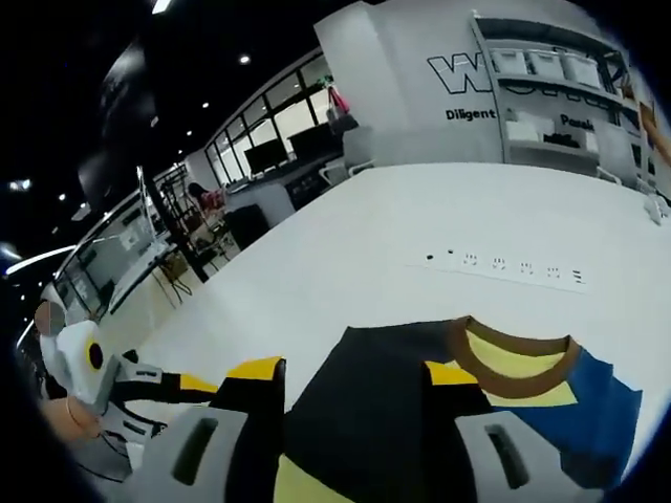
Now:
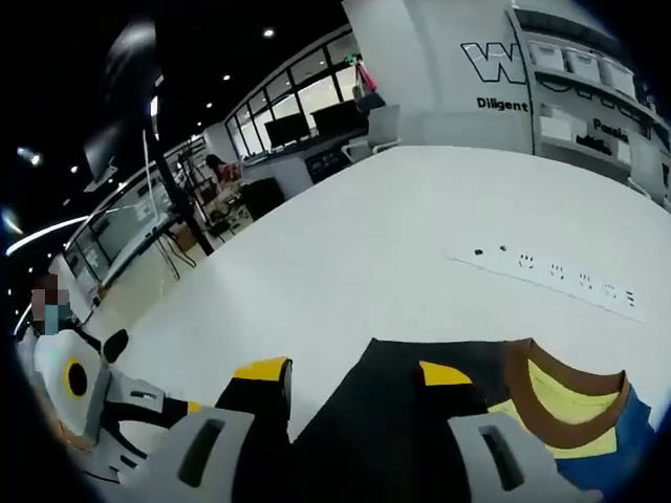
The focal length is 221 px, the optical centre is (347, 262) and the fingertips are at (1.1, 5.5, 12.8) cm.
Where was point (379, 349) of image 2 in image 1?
[352, 335]
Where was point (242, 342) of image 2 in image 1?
[239, 349]
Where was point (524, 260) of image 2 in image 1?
[469, 258]
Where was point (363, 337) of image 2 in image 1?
[341, 329]
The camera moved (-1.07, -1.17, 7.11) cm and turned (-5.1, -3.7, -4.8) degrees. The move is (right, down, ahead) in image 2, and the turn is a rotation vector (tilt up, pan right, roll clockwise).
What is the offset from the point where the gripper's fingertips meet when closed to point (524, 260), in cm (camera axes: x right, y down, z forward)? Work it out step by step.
Same point in image 1: (469, 258)
Lens distortion: too large to triangulate
Estimated depth ≈ 19.1 cm
Right of the camera ≈ 19.9 cm
Down from the camera ≈ -0.2 cm
From the fingertips = (right, down, depth) − fingertips = (19.9, -0.2, 19.1) − (1.1, 5.5, 12.8) = (18.8, -5.7, 6.3) cm
Would closing now pinch that exact spot? no
